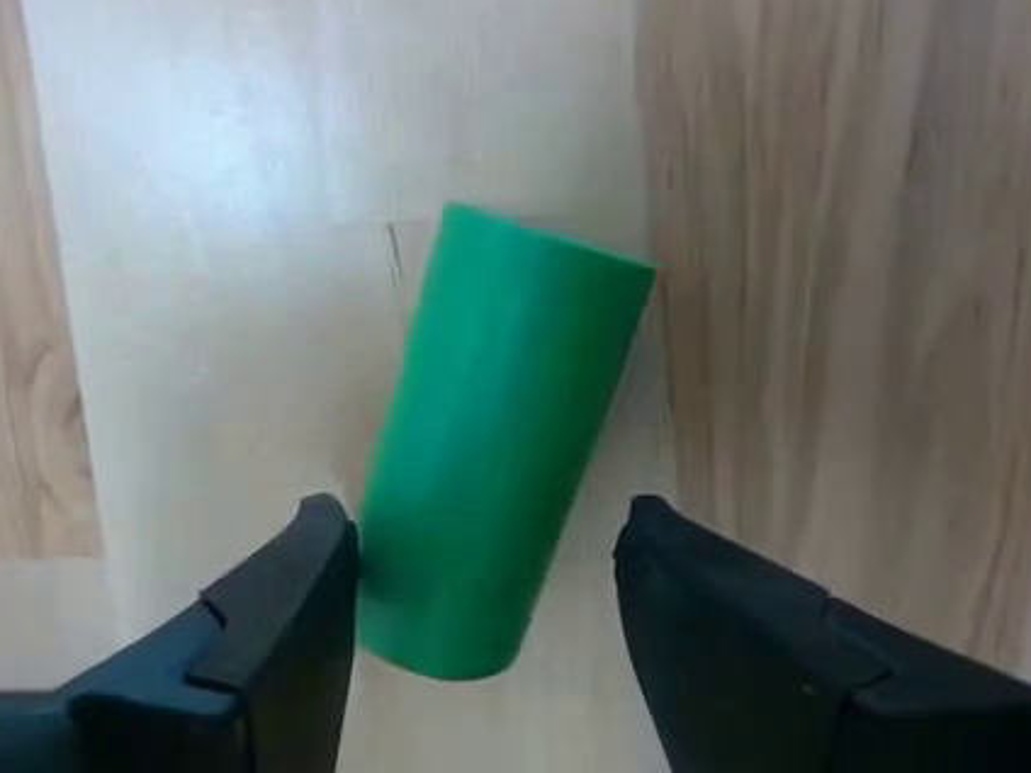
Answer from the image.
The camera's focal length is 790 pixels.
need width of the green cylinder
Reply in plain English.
The green cylinder: about 27mm.
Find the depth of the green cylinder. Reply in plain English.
It's roughly 99mm from the lens.
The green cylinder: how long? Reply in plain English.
Best guess, 60mm.
